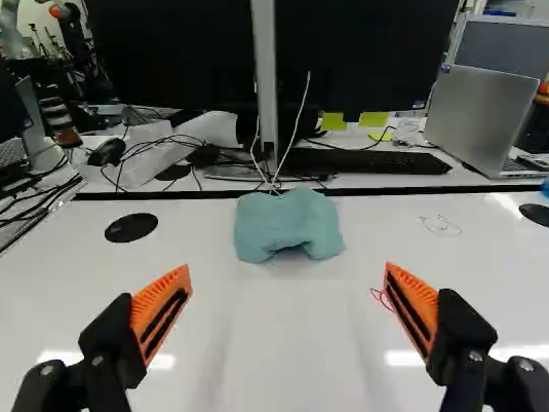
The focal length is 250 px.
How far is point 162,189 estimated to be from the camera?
1.923ft

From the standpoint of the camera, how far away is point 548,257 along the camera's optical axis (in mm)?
379

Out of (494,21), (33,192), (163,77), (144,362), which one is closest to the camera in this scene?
(144,362)

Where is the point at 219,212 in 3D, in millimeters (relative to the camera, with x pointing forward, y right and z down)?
(515, -114, 14)

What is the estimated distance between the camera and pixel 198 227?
0.472 m

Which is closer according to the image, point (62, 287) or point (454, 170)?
point (62, 287)

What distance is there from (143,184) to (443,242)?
2.147 ft

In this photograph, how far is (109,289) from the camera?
353mm

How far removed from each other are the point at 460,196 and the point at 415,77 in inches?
11.89

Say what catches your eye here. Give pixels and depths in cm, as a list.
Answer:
- white bench [258,383]: 24.4 cm
- green towel [287,227]: 42.5 cm

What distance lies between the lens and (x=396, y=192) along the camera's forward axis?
22.68 inches

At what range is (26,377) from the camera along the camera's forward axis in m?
0.097

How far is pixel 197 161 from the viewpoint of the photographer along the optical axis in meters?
0.654

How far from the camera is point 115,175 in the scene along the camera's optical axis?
1.904ft

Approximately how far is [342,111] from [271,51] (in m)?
0.241

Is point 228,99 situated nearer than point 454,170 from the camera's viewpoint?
Yes

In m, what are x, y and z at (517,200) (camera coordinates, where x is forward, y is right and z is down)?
(0.522, 0.551, -0.012)

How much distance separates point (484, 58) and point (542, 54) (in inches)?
15.54
